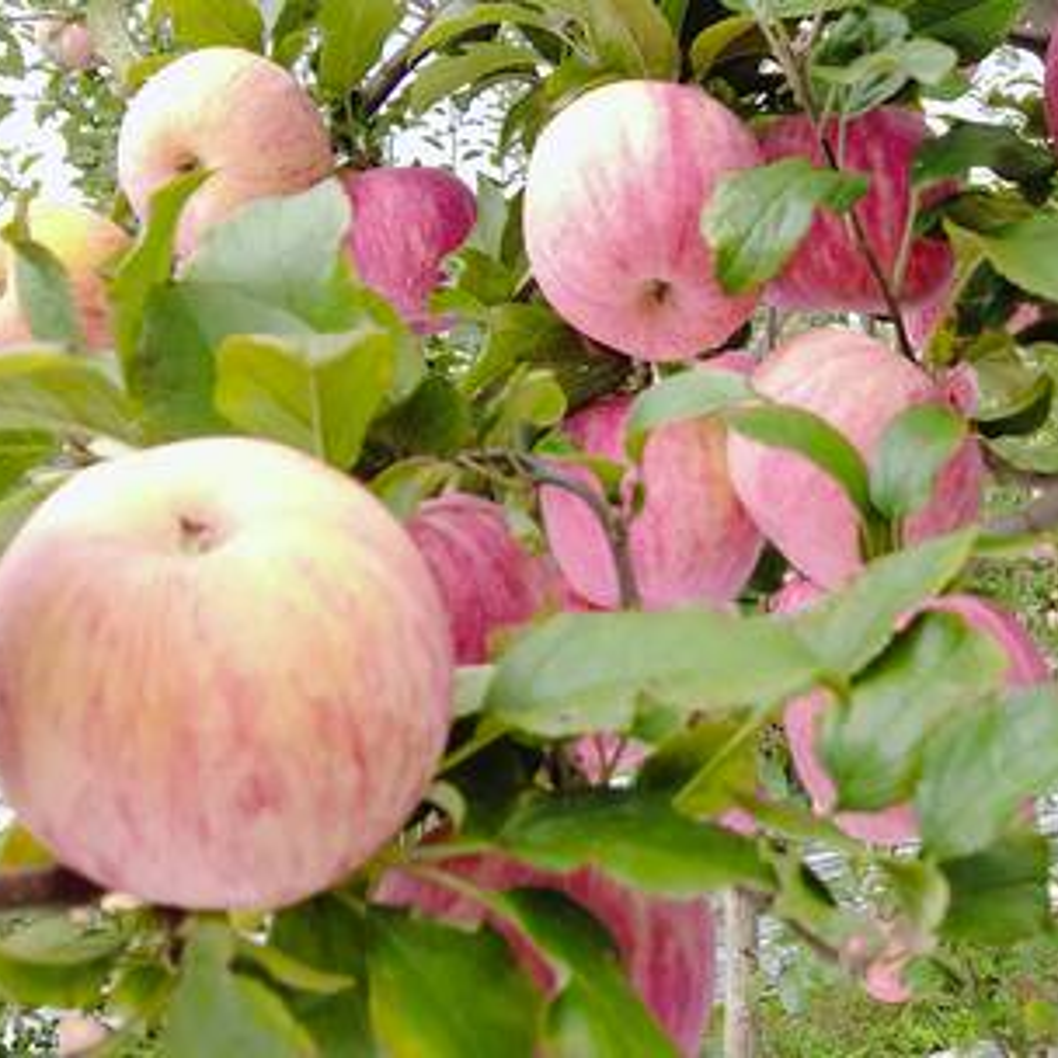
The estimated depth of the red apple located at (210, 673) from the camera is 53.4 cm.
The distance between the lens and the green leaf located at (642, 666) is 57.5 cm.
